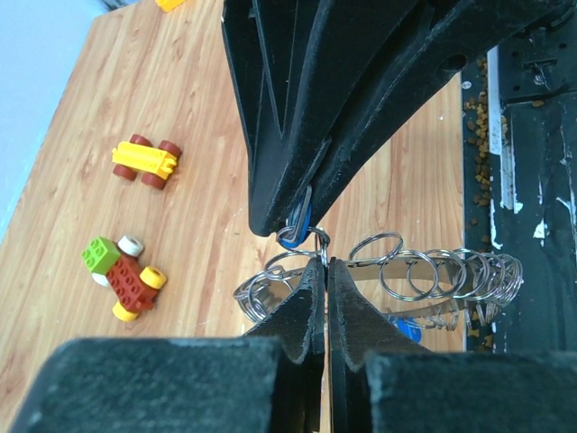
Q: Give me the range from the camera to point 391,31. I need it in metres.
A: 0.085 metres
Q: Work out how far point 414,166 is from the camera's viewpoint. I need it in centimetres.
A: 36.9 centimetres
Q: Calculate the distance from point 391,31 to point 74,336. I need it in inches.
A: 21.4 inches
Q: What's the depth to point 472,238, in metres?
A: 0.321 metres
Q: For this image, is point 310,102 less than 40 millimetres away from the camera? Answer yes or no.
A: No
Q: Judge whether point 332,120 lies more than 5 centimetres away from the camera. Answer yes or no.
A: Yes
